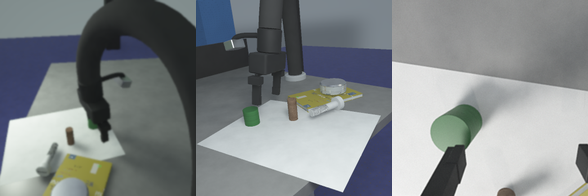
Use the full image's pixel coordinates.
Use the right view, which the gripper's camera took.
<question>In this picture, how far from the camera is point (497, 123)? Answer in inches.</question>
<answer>Maybe 7.6 inches.</answer>
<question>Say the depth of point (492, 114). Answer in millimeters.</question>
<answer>193 millimeters.</answer>
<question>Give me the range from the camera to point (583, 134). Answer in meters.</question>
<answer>Point (583, 134) sits about 0.175 meters away.</answer>
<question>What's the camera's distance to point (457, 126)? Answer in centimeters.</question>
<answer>It's about 16.0 centimeters away.</answer>
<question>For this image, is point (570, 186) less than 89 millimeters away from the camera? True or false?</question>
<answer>false</answer>
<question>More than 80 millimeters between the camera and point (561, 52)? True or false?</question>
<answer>true</answer>
